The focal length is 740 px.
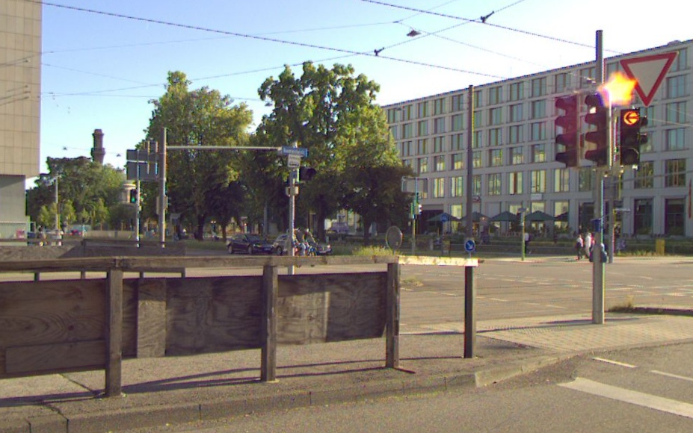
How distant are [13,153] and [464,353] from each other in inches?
1365

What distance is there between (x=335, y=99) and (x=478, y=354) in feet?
199

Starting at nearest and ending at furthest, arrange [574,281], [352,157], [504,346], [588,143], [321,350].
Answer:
[321,350], [504,346], [588,143], [574,281], [352,157]

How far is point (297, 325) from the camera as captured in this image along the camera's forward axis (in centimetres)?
670

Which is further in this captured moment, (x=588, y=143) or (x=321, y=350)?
(x=588, y=143)

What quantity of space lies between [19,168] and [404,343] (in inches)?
1323

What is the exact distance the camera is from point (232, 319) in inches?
247

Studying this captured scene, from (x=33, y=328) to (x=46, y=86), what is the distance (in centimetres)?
3436

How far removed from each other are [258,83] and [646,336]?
59.9 meters

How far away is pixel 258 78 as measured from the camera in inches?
2610

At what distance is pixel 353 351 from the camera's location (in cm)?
793

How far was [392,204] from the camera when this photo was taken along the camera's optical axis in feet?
197

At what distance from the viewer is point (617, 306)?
1418 centimetres

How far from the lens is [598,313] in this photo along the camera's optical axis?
1254cm

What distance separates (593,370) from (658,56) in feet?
17.5

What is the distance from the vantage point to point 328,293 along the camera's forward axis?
6899mm

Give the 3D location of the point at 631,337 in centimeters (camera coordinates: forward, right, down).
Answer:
(1005, 366, 151)

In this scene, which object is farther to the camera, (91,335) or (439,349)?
(439,349)

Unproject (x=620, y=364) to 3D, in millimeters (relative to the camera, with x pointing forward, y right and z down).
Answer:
(8363, 2930, 1549)

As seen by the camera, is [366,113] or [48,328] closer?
[48,328]

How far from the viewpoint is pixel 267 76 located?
220ft

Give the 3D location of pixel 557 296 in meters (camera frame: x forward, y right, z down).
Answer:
(16.32, 4.43, 1.65)

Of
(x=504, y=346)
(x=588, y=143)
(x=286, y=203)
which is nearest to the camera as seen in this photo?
(x=504, y=346)
